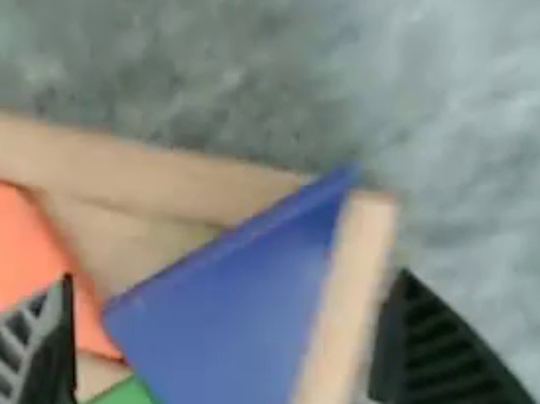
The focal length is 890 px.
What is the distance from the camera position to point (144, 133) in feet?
0.498

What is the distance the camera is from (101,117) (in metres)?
0.151

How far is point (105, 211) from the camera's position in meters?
0.151

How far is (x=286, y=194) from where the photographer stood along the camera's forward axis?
15.1 centimetres

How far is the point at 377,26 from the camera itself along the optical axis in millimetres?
150

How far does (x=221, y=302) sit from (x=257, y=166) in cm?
2.3

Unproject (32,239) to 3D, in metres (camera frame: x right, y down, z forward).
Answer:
(-0.040, 0.006, 0.150)

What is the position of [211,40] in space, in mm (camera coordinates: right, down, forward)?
(-10, -27, 149)

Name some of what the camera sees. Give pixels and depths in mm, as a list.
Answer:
- square wooden tray (332, 363): 151 mm
- dark blue triangle (233, 324): 149 mm

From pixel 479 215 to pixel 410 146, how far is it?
17mm

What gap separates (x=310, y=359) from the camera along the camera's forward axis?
151 millimetres

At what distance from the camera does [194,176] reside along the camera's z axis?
149mm

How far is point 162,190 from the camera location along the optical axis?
0.149 m

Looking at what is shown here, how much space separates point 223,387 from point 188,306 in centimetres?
1.6

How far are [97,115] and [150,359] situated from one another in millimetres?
42
